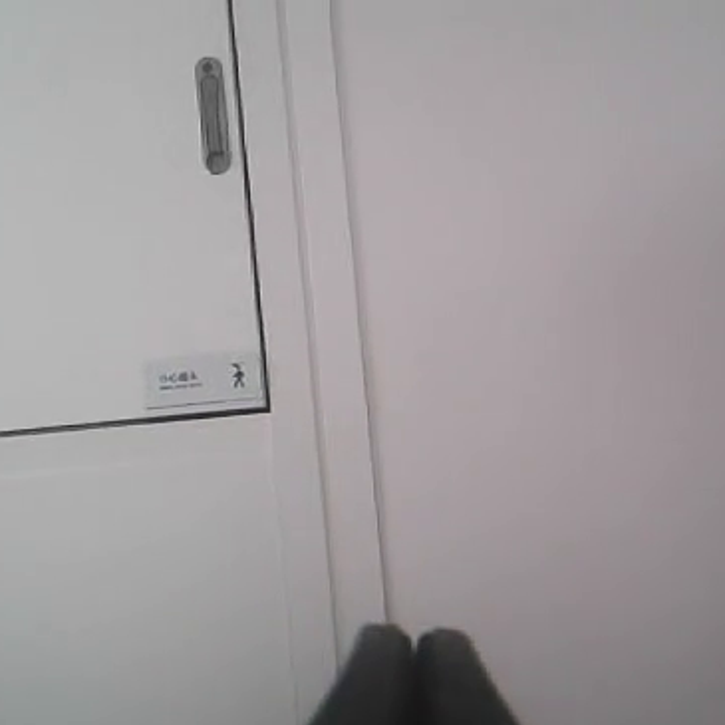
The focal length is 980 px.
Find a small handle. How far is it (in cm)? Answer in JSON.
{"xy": [213, 118], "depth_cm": 102.1}
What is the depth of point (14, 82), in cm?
106.6
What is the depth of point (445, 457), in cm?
96.2
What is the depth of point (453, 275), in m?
0.963
